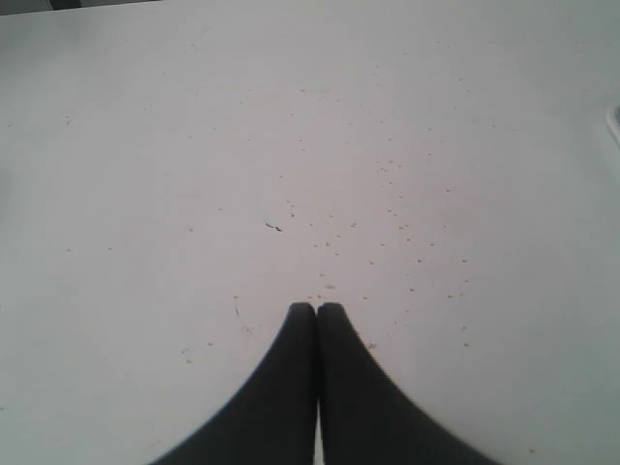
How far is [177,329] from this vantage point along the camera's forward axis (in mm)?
274

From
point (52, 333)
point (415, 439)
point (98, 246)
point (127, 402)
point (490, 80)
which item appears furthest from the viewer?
point (490, 80)

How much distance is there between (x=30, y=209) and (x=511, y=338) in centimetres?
34.1

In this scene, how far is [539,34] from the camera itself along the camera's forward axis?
50.1 cm

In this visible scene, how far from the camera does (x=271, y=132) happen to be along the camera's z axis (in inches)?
16.22

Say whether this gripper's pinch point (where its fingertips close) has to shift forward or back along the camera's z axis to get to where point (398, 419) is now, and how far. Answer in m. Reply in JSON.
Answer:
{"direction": "back", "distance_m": 0.050}

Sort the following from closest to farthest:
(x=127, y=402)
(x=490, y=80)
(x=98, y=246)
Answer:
(x=127, y=402)
(x=98, y=246)
(x=490, y=80)

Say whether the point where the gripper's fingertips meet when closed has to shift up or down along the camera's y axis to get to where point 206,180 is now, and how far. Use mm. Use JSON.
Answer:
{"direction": "up", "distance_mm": 56}

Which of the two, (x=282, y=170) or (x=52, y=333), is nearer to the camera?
(x=52, y=333)

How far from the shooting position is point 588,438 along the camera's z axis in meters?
0.22

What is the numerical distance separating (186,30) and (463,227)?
0.43m

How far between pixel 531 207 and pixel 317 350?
10.86 inches

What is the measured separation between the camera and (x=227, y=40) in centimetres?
55.2

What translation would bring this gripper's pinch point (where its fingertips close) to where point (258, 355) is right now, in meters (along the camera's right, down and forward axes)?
(-0.029, 0.046, 0.139)

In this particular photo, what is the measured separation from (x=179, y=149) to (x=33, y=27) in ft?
1.24

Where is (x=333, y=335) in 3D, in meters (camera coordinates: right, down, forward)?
(0.005, 0.025, 0.097)

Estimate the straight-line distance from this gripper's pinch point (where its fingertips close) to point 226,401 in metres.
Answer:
0.14

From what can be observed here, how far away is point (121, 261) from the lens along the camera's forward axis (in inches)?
12.45

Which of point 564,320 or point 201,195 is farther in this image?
point 201,195

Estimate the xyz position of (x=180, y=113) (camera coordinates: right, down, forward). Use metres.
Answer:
(-0.119, -0.091, 0.446)

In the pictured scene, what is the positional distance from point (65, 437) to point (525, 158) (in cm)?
34.3

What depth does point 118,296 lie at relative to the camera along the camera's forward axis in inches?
11.62

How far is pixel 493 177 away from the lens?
0.35m

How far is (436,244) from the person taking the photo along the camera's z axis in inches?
12.01

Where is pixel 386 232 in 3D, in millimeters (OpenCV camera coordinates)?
(52, 15, 316)

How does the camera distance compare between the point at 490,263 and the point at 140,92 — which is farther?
the point at 140,92

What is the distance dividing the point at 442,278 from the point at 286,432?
23.5 cm
